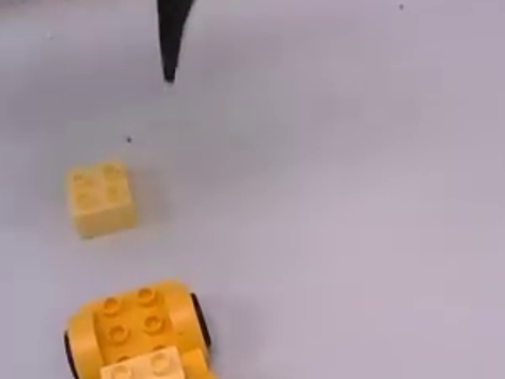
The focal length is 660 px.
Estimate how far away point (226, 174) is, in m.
0.39
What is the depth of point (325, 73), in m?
0.44
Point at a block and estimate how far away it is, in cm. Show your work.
Position in the image: (98, 191)
Edges: (93, 168), (108, 233)
Apparent size = √((108 - 93)² + (233 - 168)²) = 67 px
True size ≈ 3.7 cm
Distance from the camera = focal length · true size / apparent size = 660 · 3.7 / 67 = 36.4 cm
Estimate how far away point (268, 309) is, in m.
0.33
